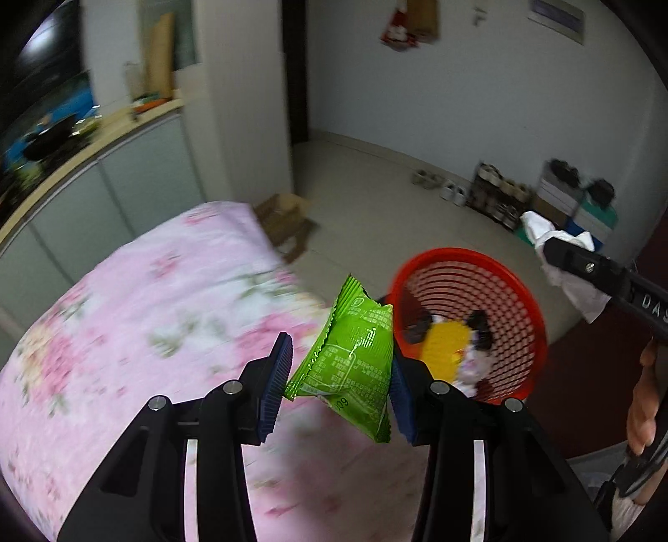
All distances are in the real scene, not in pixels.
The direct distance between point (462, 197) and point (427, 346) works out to 155.2 cm.
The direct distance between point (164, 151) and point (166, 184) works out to 14.7 cm.
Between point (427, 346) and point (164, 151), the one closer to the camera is point (427, 346).
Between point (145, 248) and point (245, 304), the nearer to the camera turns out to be point (245, 304).
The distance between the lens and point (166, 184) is 86.6 cm.
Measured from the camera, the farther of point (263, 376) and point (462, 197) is point (462, 197).
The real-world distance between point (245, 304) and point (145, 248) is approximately 18.8 cm.
